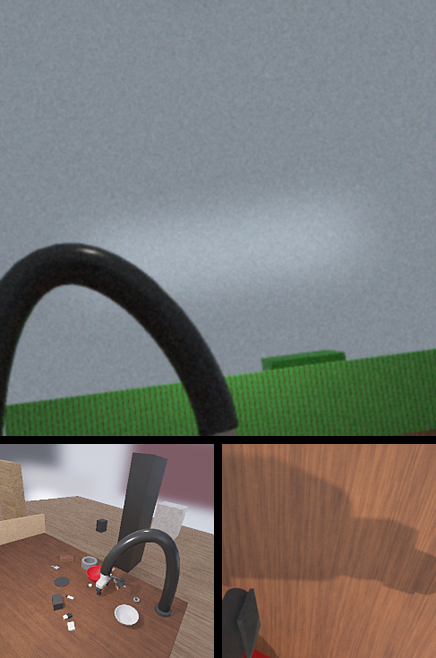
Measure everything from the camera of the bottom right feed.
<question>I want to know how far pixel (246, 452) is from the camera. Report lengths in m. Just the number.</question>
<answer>0.099</answer>
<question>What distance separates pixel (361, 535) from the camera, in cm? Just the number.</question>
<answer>11.7</answer>
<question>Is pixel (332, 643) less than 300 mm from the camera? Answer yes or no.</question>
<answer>Yes</answer>
